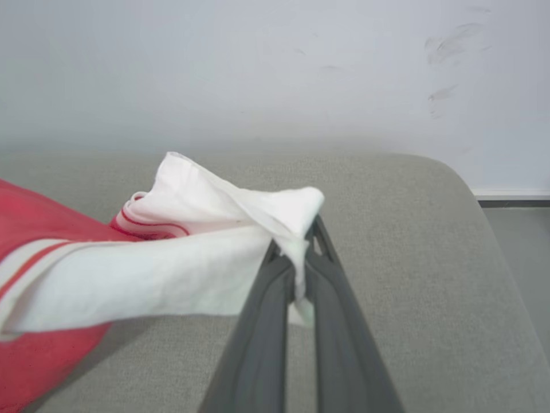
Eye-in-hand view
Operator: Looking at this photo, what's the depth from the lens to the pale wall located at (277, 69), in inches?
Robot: Approximately 18.2 inches.
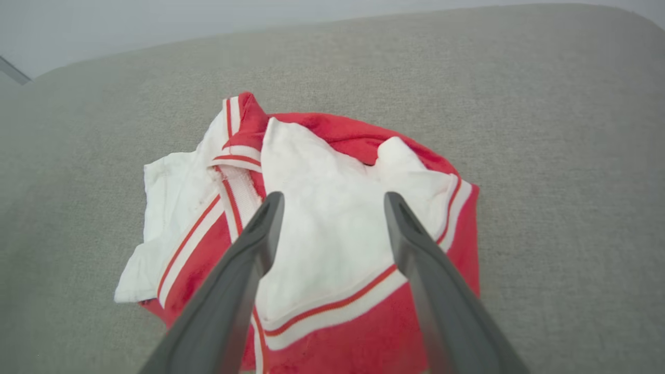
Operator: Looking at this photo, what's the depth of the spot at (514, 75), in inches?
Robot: Approximately 9.3 inches.
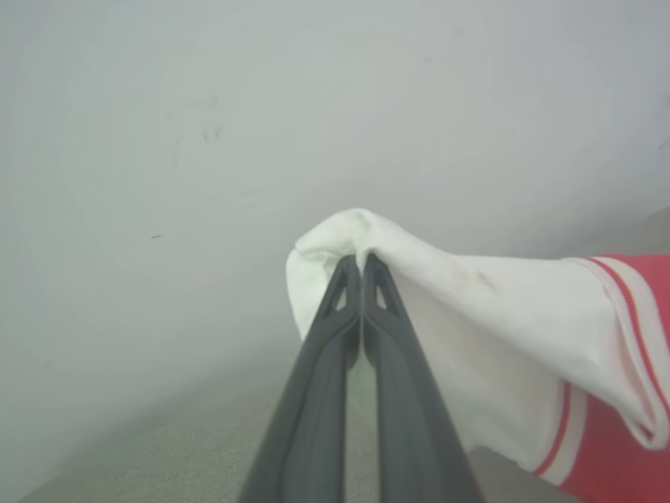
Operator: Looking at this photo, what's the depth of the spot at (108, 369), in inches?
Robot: Approximately 20.5 inches.
